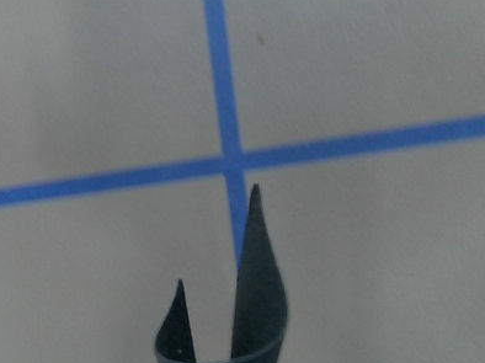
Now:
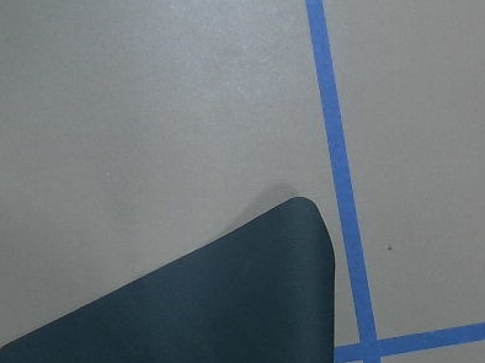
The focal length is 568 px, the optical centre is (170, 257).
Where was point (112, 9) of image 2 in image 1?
out of view
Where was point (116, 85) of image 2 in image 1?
out of view
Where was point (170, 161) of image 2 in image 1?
out of view
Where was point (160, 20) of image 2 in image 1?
out of view
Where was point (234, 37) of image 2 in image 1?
out of view
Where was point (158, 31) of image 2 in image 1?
out of view
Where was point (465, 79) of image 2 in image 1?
out of view
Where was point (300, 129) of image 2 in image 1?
out of view
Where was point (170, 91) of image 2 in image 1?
out of view
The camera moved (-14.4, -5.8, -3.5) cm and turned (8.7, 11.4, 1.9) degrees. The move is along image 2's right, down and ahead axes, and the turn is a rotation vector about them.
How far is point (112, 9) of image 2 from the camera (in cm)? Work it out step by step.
In image 1: out of view, so can't triangulate
Estimated depth ≈ 33.7 cm
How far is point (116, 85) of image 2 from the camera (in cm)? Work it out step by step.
In image 1: out of view, so can't triangulate
Estimated depth ≈ 33.6 cm
